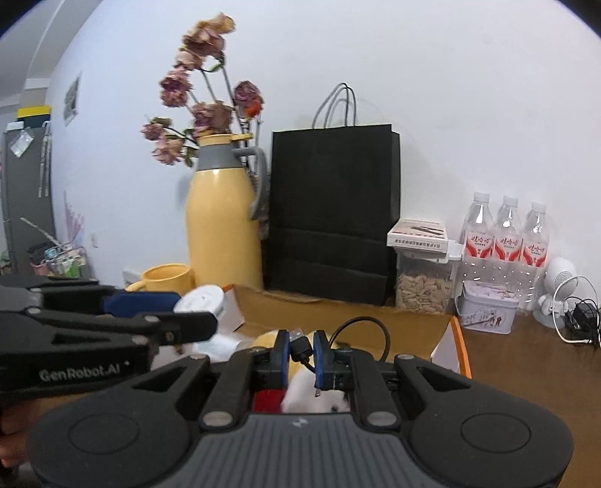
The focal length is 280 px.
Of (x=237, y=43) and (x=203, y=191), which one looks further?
(x=237, y=43)

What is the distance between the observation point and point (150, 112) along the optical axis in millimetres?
816

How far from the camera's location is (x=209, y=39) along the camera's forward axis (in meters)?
0.30

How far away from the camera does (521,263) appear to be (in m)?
0.40

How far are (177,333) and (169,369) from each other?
39 millimetres

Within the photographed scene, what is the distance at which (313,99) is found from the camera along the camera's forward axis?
0.55 metres

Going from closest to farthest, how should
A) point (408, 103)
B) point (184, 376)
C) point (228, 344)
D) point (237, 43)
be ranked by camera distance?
point (184, 376) < point (228, 344) < point (408, 103) < point (237, 43)

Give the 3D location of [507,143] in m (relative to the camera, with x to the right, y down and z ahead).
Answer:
(0.400, -0.246, 0.387)

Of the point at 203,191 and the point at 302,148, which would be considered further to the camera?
the point at 302,148

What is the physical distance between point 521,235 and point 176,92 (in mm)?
774

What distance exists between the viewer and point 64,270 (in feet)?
3.98

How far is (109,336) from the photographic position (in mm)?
81

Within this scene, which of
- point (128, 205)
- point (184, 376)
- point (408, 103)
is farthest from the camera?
point (128, 205)

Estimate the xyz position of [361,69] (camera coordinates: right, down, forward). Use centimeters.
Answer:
(13.0, -43.1, 47.5)

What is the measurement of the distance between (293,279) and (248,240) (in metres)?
0.14

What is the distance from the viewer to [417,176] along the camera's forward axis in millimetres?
503

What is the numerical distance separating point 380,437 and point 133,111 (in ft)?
4.20

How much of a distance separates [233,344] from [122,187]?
111.0cm

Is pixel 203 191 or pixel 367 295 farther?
pixel 367 295

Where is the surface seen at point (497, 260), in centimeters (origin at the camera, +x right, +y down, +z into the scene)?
(36.4, -1.9, 42.3)

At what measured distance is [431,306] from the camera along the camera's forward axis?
0.43 metres

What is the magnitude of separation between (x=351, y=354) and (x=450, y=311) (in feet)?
1.42

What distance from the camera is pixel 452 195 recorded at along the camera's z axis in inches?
18.89
